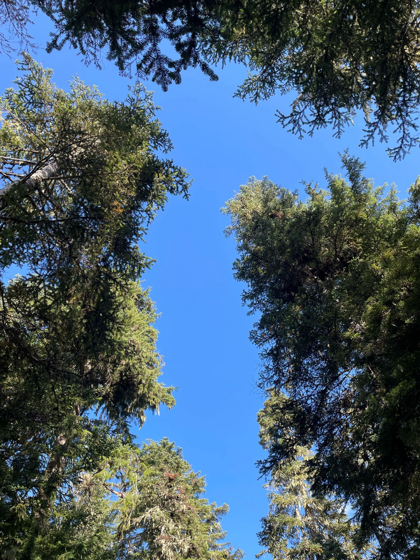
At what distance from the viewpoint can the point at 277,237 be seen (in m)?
10.8

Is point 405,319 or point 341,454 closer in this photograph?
point 405,319

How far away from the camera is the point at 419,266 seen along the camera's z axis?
475 centimetres

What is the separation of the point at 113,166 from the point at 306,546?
45.8ft

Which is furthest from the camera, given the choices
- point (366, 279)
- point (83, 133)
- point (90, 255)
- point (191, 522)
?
point (191, 522)

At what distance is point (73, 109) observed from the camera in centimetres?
838

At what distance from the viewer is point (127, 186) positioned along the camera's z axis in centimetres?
905

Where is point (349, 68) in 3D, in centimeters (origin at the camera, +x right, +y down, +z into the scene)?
(361, -547, 776)

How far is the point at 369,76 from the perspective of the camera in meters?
6.74

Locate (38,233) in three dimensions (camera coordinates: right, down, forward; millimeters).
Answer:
(-3583, -967, 6250)

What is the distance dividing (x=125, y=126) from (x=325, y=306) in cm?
751

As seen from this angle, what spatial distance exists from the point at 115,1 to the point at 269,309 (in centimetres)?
919

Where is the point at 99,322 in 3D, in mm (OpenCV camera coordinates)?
(-3097, 1208, 8422)

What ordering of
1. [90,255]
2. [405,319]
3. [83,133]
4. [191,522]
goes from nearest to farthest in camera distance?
[405,319] → [83,133] → [90,255] → [191,522]

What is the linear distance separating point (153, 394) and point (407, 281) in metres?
10.9

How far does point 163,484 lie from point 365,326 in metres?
11.1

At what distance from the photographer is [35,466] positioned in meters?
5.98

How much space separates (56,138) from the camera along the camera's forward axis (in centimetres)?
766

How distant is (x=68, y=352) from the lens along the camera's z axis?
25.3 feet

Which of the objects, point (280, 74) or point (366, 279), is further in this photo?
point (280, 74)

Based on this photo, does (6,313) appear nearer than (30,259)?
Yes

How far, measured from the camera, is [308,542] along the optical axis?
10.7 metres

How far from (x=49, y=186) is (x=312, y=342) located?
335 inches
